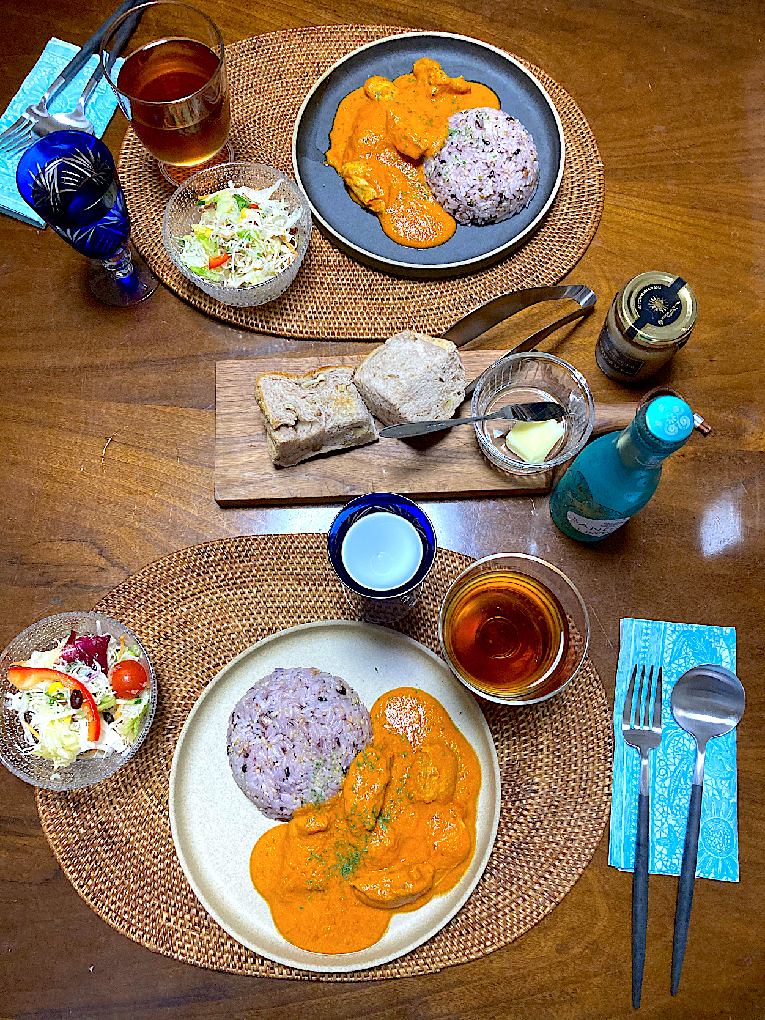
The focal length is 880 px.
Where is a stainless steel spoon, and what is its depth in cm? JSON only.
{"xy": [704, 723], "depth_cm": 55.6}
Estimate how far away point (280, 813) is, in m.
0.543
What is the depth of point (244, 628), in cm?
57.8
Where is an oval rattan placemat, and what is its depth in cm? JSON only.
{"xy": [221, 628], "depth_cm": 57.7}
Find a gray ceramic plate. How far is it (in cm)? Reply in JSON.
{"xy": [240, 822], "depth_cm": 55.2}
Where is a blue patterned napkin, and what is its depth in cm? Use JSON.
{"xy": [676, 759], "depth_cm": 55.5}
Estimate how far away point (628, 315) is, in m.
0.564
